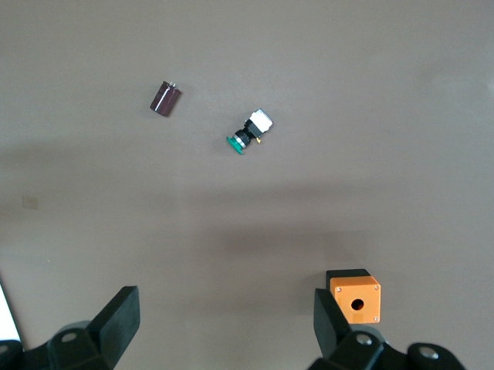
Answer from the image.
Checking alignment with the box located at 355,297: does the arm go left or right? For alignment with the box located at 355,297, the direction of travel is right.
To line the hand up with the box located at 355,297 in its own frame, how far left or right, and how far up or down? To center the box located at 355,297 on the tool axis, the gripper moves 19.3 cm right and 16.7 cm down.
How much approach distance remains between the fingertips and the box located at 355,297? Depth-wise, along the approach, the box located at 355,297 lies in front of the fingers by 31.8 cm.
